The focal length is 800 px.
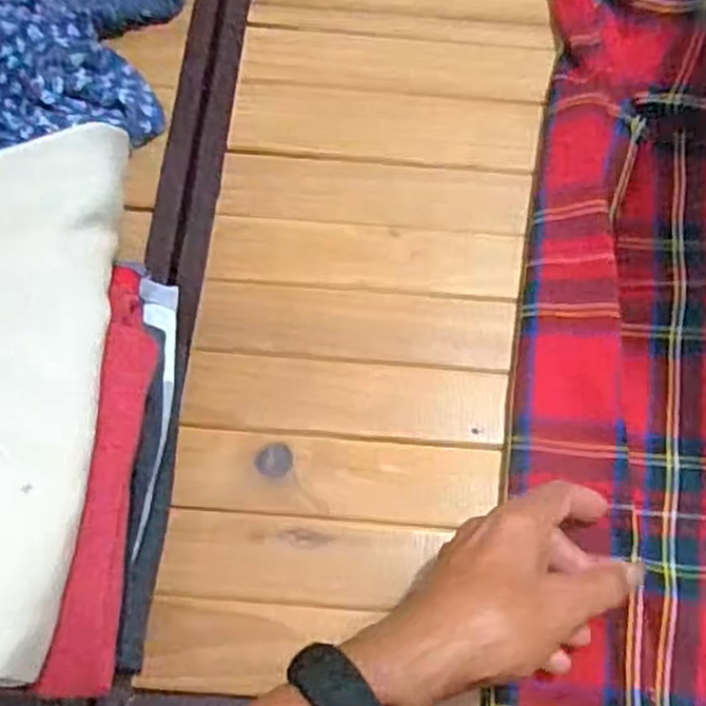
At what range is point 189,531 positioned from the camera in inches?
18.13

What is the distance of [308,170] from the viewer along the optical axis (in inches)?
22.24

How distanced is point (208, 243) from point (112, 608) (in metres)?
0.25

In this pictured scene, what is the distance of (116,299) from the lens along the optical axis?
0.41 metres

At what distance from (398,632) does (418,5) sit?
47.5 centimetres

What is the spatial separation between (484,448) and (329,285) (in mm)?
146

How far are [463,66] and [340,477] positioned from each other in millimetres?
321

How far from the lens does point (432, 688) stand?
32.9cm

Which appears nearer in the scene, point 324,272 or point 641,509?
point 641,509

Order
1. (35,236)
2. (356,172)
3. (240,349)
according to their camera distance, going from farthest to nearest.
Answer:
1. (356,172)
2. (240,349)
3. (35,236)

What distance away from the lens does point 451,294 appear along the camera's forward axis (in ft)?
1.72

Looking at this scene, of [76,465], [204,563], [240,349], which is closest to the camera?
[76,465]

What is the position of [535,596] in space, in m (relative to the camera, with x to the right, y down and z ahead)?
(0.082, 0.109, 0.352)

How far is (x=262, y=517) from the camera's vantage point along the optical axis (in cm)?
46.4

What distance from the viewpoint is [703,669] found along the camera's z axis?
0.42m

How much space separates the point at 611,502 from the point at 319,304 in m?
0.22

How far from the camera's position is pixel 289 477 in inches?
18.70

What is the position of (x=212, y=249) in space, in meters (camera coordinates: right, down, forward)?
(-0.092, -0.068, 0.536)

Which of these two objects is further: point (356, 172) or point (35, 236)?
point (356, 172)

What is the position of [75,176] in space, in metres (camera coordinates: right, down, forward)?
(-0.142, -0.090, 0.421)

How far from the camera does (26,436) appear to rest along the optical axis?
1.194ft

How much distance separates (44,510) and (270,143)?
0.32m

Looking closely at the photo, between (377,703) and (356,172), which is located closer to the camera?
(377,703)
